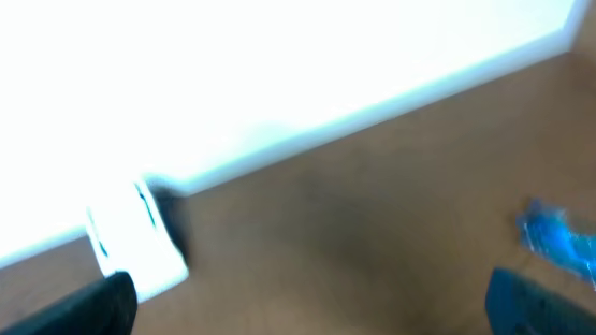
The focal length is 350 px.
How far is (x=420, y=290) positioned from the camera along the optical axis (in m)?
0.40

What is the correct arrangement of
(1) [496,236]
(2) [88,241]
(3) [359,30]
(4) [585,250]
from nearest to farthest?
(4) [585,250] < (1) [496,236] < (3) [359,30] < (2) [88,241]

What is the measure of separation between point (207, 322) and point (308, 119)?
0.32m

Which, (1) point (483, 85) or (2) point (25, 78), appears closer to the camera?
(2) point (25, 78)

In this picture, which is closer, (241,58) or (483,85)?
(241,58)

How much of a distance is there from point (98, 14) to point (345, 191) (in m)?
0.37

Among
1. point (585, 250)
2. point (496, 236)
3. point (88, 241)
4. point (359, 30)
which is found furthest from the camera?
point (88, 241)

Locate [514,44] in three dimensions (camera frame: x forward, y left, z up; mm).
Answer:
(588, -373, 211)

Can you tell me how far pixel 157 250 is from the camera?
1.421ft

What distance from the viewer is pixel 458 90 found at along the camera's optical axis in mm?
600

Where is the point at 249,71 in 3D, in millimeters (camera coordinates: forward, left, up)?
(458, 62, 125)

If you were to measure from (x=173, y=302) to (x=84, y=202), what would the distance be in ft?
0.64

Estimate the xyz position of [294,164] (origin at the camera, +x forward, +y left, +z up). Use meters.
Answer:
(0.567, 0.005, 0.004)

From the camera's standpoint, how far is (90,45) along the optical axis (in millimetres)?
373

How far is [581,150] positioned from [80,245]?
76.2 cm

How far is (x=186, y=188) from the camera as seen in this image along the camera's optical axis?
56.0 centimetres

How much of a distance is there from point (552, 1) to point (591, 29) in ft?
0.31

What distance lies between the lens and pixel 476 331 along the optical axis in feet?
1.20

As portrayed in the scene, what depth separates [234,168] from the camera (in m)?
0.56

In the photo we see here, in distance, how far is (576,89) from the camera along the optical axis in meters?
0.55

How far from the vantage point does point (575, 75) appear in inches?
22.47

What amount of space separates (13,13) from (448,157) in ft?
1.78

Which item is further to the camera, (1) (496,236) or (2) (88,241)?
(2) (88,241)
